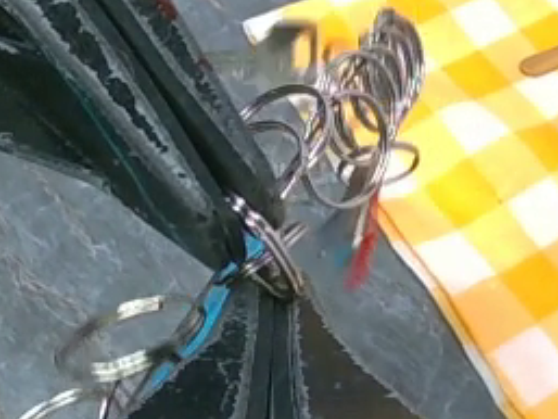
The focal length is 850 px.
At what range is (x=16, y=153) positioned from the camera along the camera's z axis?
141 millimetres

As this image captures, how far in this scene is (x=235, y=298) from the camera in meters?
0.13

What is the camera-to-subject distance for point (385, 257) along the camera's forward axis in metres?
0.35

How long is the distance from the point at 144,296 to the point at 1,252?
62mm

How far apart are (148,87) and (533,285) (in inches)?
10.55

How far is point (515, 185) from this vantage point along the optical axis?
0.37m

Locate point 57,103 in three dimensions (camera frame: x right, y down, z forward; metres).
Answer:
(-0.034, -0.016, 0.131)

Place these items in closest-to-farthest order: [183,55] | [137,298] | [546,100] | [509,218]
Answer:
[183,55], [137,298], [509,218], [546,100]

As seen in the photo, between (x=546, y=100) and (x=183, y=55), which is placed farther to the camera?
(x=546, y=100)

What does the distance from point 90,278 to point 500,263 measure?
0.550ft

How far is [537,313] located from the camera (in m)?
0.34

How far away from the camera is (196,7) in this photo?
422mm

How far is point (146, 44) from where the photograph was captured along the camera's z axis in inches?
4.42

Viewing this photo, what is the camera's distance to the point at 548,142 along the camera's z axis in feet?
1.26

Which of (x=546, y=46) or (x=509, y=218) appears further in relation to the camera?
(x=546, y=46)

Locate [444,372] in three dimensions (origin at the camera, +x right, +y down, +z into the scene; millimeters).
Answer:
(64, 63, 332)

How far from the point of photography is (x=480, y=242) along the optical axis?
13.99 inches

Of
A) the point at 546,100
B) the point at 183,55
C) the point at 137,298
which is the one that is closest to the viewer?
the point at 183,55

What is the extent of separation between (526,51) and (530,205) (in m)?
0.09

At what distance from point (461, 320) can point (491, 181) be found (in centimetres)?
6.9

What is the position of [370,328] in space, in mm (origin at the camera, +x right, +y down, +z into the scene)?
(36, 47, 340)

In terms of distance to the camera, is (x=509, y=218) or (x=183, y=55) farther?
(x=509, y=218)

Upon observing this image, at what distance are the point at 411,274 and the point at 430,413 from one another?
58 millimetres
